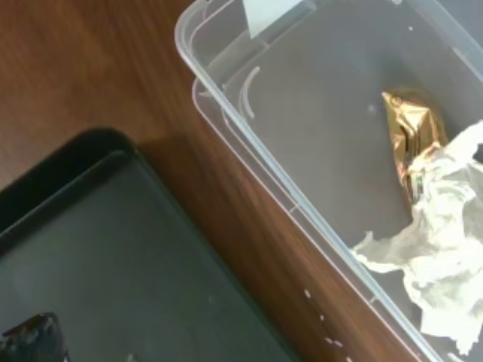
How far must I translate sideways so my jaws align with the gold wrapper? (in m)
right 0.075

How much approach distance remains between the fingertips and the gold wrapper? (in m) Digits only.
0.240

